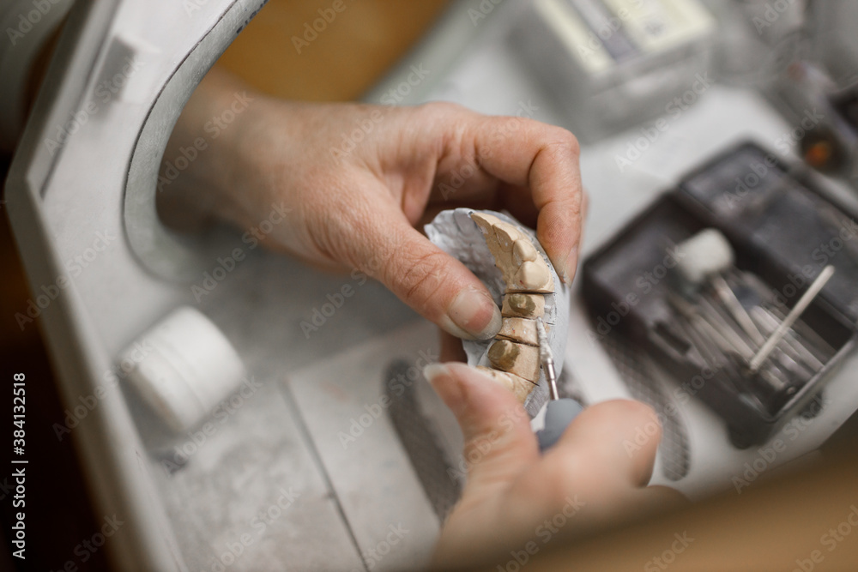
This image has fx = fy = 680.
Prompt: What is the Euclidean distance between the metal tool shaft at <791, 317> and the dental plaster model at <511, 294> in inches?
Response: 4 inches

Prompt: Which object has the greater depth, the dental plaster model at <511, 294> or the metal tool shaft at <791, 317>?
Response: the metal tool shaft

